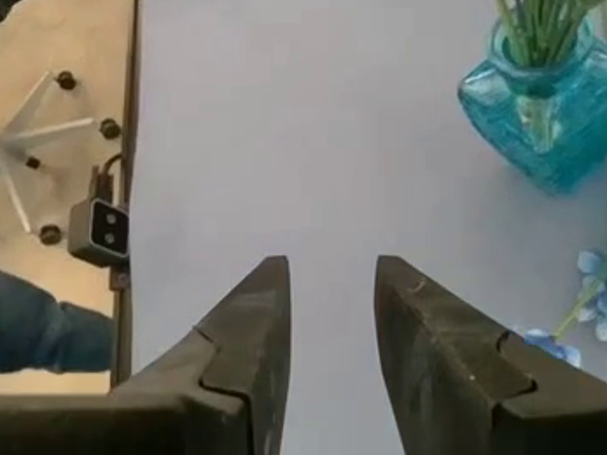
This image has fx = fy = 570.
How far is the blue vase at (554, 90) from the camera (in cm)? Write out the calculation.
True size ≈ 7.4 cm
Edges: (502, 154), (597, 38)
Apparent size = √((597 − 502)² + (154 − 38)²) = 150 px
Depth = focal length × true size ÷ apparent size = 570 × 7.4 ÷ 150 = 28.1 cm
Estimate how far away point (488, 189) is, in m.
0.372
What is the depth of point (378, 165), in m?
0.418
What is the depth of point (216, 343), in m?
0.070
